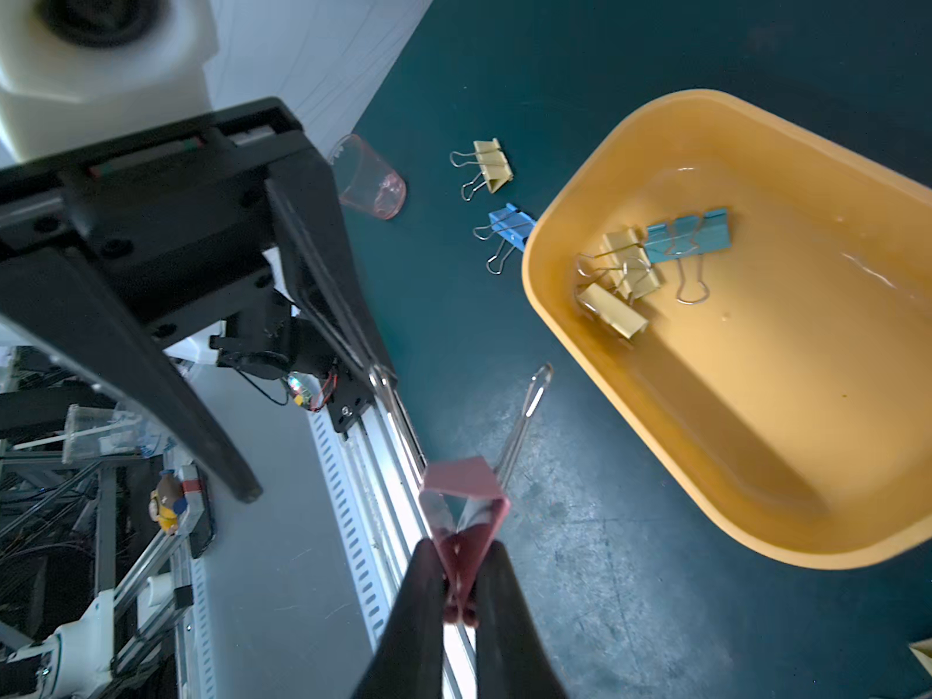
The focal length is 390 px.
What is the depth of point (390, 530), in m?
0.42
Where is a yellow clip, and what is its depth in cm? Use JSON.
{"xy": [494, 163], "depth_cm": 41.9}
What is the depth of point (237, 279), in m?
0.14
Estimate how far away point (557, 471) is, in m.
0.32
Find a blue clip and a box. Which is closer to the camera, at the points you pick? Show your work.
Blue clip: pixel (688, 235), depth ≈ 28.4 cm
Box: pixel (788, 394), depth ≈ 24.1 cm
Comparison: 24.1 < 28.4
Closer to the camera: box
